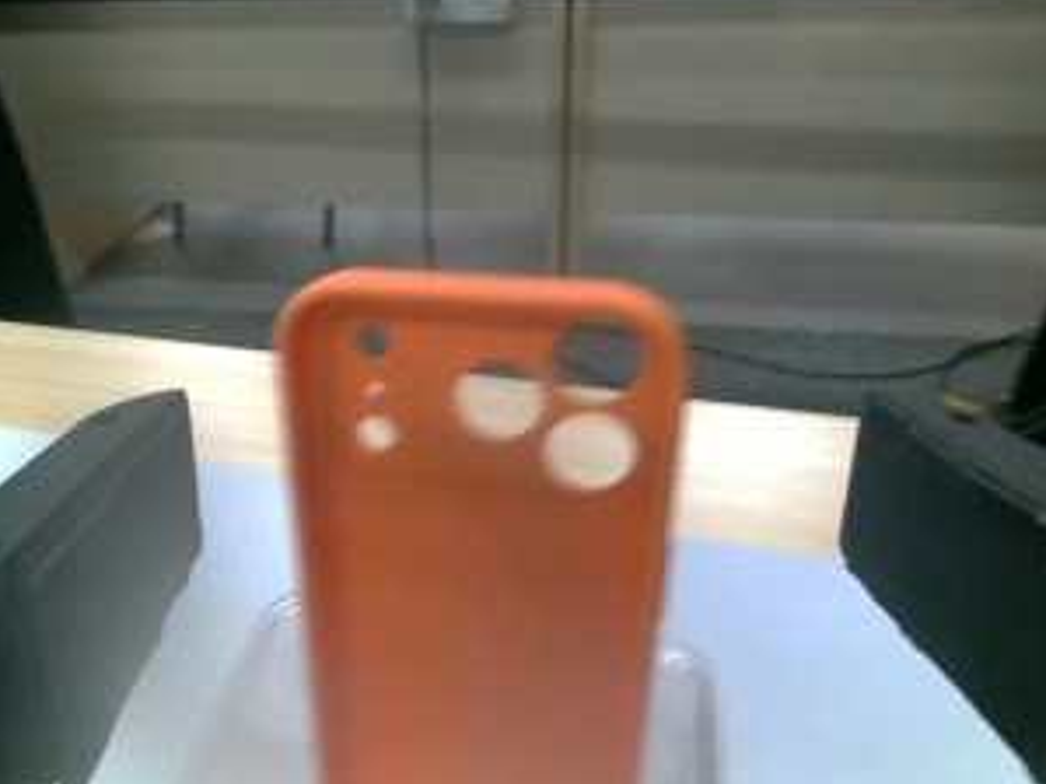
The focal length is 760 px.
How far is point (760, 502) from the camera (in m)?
0.31
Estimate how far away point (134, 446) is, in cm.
8.2
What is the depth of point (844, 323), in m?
1.55
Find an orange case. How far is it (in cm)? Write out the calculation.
Position in the image: (484, 572)
Edges: (299, 533), (666, 533)
Apparent size = 666 - 299 = 367 px
Actual size ~ 7.5 cm
Depth = focal length * actual size / apparent size = 760 * 7.5 / 367 = 15.5 cm
